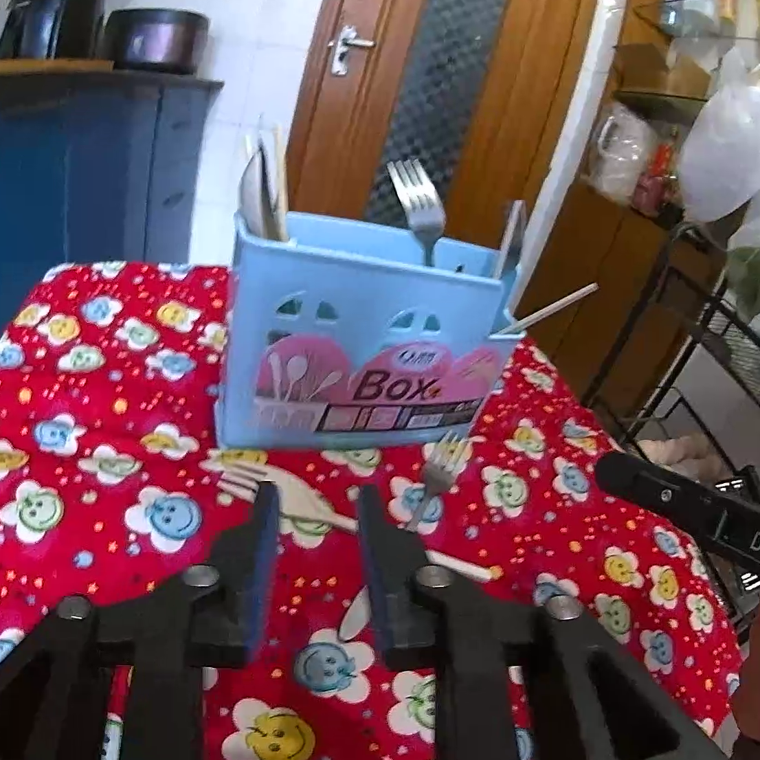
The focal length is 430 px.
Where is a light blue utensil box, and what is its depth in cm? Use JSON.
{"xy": [351, 343], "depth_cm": 22.1}
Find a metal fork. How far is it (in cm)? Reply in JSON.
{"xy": [416, 191], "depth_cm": 25.4}
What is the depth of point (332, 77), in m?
1.063
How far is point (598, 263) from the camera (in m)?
0.928
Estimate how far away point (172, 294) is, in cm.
39.2
